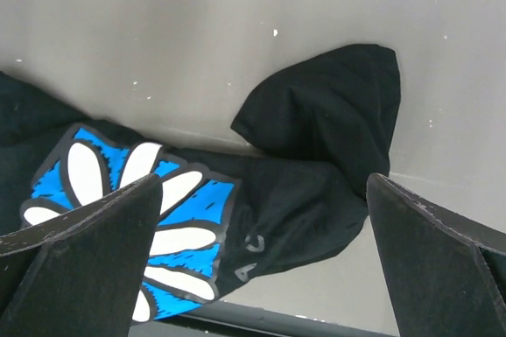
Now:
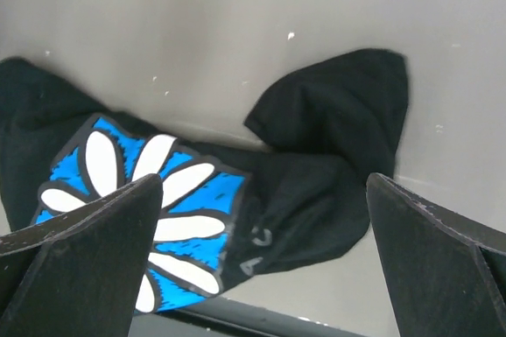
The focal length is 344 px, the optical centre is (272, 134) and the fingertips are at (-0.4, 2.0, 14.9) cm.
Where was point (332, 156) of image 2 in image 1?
[322, 162]
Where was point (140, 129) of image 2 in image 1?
[123, 137]
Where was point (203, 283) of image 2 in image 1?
[198, 290]
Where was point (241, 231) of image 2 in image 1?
[233, 241]
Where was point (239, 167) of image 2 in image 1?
[228, 174]
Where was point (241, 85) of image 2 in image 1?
[225, 87]
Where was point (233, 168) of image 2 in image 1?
[222, 175]
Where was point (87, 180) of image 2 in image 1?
[71, 196]
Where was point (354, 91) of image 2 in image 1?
[343, 92]
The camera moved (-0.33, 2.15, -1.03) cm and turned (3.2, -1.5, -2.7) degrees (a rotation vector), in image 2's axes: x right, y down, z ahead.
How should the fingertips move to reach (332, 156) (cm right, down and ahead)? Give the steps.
Match in image 1: (322, 162)
Lens distortion: small
Without the rotation = (322, 162) rotated by (-3.2, 1.5, 2.7) degrees = (330, 184)
Disparity in y = 184 - 156 = 28 px
Pixels from centre = 184 - 134 = 50 px
Depth = (focal length * move down - pixels from centre * move ahead) / disparity = (344 * 2.15 - 50 * (-1.03)) / 28 = (739.6 - (-51.5)) / 28 = 791.1 / 28 = 28.3 cm
Right of the camera = (x - centre x) * depth / focal length = (332 - 272) * 28.3 / 344 = 4.9 cm
Down from the camera = (y - centre y) * depth / focal length = (156 - 134) * 28.3 / 344 = 1.8 cm
From the fingertips = (right, down, depth) - fingertips = (4.9, 1.8, 28.3) - (-0.4, 2.0, 14.9) = (5.3, -0.2, 13.4) cm
Between the fingers? no
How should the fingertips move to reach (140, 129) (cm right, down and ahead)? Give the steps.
Match in image 1: (123, 137)
Lens distortion: small
Without the rotation = (123, 137) rotated by (-3.2, 1.5, 2.7) degrees = (133, 149)
Disparity in y = 149 - 129 = 20 px
Pixels from centre = 149 - 134 = 15 px
Depth = (focal length * move down - pixels from centre * move ahead) / disparity = (344 * 2.15 - 15 * (-1.03)) / 20 = (739.6 - (-15.45)) / 20 = 755.05 / 20 = 37.8 cm
Right of the camera = (x - centre x) * depth / focal length = (140 - 272) * 37.8 / 344 = -14.5 cm
Down from the camera = (y - centre y) * depth / focal length = (129 - 134) * 37.8 / 344 = -0.5 cm
From the fingertips = (right, down, depth) - fingertips = (-14.5, -0.5, 37.8) - (-0.4, 2.0, 14.9) = (-14.1, -2.5, 22.9) cm
Between the fingers? no
